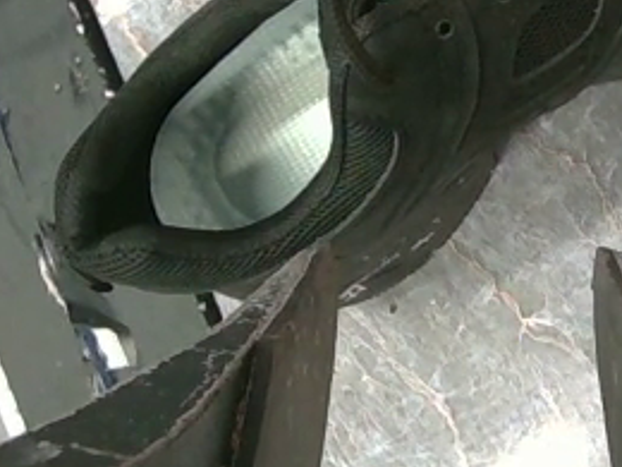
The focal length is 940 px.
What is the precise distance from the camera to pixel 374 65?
0.665ft

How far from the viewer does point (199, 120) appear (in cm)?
30.3

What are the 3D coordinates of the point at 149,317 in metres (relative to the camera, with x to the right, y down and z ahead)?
(-0.064, 0.033, 0.401)

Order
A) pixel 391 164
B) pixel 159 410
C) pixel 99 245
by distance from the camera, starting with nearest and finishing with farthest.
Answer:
1. pixel 159 410
2. pixel 391 164
3. pixel 99 245

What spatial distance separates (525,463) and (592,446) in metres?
0.025

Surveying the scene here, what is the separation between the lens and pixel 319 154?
287 millimetres

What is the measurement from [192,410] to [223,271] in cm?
16.3

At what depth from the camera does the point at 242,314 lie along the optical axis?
12.1cm

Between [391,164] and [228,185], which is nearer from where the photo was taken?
[391,164]

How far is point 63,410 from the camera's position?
43.0 cm

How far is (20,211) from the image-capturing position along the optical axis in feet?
1.427

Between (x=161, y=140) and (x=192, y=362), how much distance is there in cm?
18.6

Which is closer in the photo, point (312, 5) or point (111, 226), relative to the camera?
point (312, 5)

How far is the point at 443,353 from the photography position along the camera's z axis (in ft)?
1.072

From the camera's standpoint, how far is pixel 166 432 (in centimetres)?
8.5

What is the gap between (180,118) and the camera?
0.297 metres

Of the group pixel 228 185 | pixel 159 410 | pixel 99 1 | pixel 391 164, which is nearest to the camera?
pixel 159 410

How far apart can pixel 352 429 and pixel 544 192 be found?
116mm

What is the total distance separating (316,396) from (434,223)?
16.8 cm

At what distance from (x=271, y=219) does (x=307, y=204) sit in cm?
1.3

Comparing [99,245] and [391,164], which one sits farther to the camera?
[99,245]

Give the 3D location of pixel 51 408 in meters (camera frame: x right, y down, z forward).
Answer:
(-0.109, 0.074, 0.435)

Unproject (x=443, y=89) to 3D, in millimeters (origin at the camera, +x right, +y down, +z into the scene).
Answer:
(30, -32, 208)
